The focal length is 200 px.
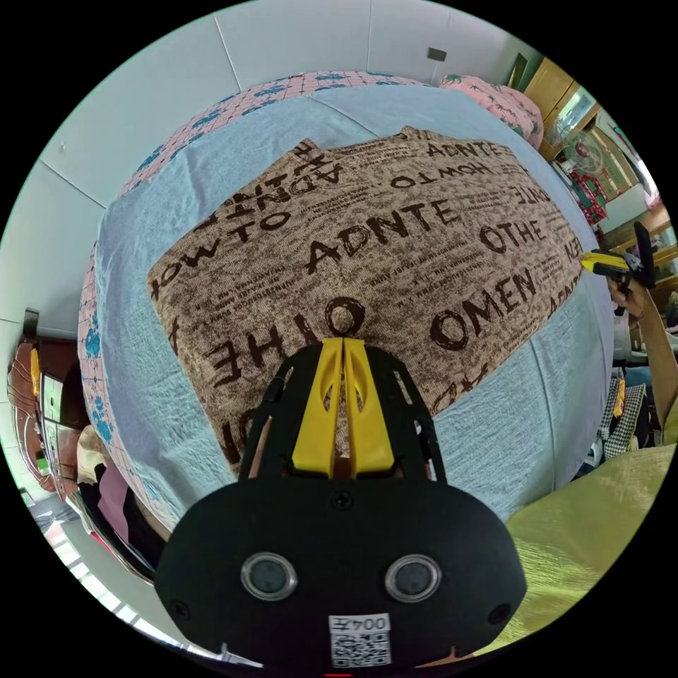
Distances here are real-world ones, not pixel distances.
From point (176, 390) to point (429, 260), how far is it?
381 millimetres

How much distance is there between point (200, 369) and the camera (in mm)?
180

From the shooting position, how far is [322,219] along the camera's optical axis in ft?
0.697

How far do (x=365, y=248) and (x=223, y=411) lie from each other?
0.231 m

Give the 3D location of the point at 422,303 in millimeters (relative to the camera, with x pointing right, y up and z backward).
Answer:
(87, 46, -202)

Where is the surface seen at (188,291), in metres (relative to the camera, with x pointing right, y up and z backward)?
(-0.177, 0.063, -0.188)

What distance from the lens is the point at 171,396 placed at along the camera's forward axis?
0.748ft

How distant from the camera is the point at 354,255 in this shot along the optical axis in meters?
0.207

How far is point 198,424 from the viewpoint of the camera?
0.744 feet

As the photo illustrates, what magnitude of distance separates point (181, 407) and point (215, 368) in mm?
133

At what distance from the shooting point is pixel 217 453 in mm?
227

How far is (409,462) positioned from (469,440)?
0.252m

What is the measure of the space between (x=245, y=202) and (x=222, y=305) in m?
0.151

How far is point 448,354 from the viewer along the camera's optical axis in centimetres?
19.6

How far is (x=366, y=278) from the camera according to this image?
8.05 inches

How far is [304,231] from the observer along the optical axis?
210 millimetres

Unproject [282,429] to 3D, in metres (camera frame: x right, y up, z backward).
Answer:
(-0.022, -0.031, -0.070)

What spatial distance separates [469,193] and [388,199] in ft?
0.469
